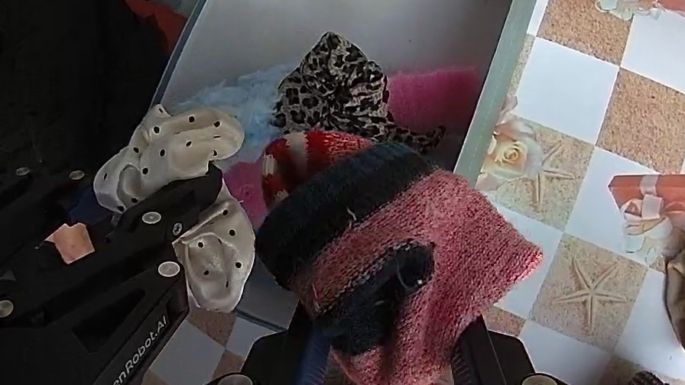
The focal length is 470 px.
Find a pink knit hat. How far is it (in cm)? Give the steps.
Position in the image: (385, 245)
Edges: (306, 310), (441, 170)
Span in the image = √((441 − 306)² + (310 − 170)²) = 194 px
Real span ≈ 4.2 cm
Depth = focal length × real span / span in the image = 470 × 4.2 / 194 = 10.2 cm
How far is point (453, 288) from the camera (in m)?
0.10
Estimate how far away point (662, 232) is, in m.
0.28
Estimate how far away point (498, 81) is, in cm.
26.4
